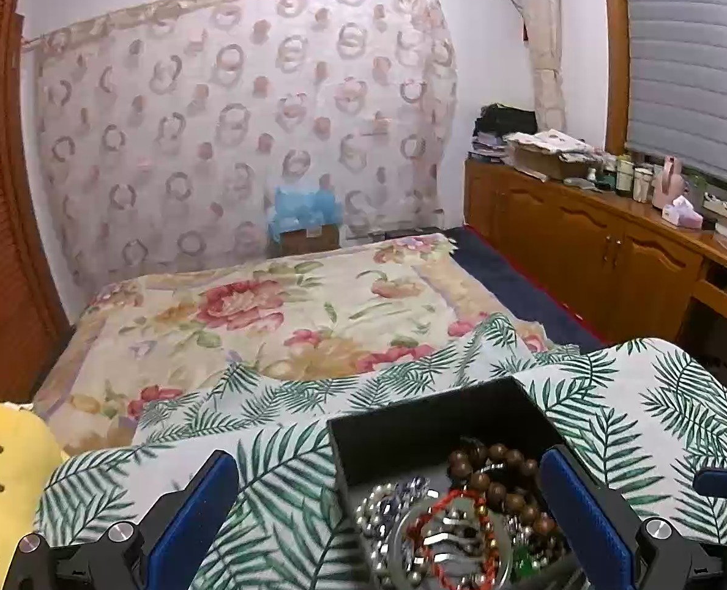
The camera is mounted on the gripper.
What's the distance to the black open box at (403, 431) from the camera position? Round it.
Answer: roughly 22 cm
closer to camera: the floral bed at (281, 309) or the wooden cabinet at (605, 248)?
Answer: the floral bed
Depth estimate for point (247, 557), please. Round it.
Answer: roughly 18 cm
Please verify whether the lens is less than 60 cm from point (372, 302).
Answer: no
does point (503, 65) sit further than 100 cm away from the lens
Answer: yes
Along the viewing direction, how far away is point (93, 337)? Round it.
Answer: roughly 87 cm
